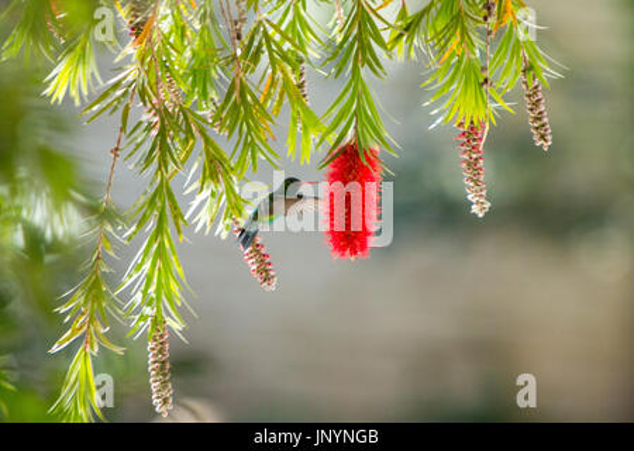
Question: Measure the width of the red bottlebrush flower at pixel [352, 202] from the image. A rough figure will do.
Answer: 2 inches.

Question: Give an estimate of the distance between the brown seed capsule at pixel [474, 167] and the red bottlebrush flower at pixel [352, 202]. A rough figure will do.
Answer: 4 inches.

Question: In this image, is the brown seed capsule at pixel [474, 167] narrower than 0.3 inches? Answer yes or no.
Answer: No.

Question: How long is the brown seed capsule at pixel [474, 167], as best you can tell? A rough figure will do.
Answer: 3 inches.

Question: How far away from the viewer does the red bottlebrush flower at pixel [352, 202] sit? A rough figure will do.
Answer: 29 inches.

